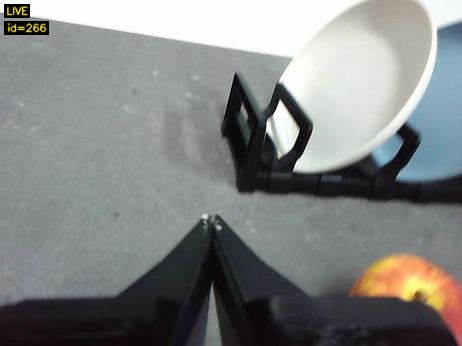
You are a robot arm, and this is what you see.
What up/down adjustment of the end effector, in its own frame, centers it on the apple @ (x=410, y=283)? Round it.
down by 3 inches
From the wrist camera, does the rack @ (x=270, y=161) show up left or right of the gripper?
right
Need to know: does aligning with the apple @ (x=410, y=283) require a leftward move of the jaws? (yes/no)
no
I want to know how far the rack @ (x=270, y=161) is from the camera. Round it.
15 inches
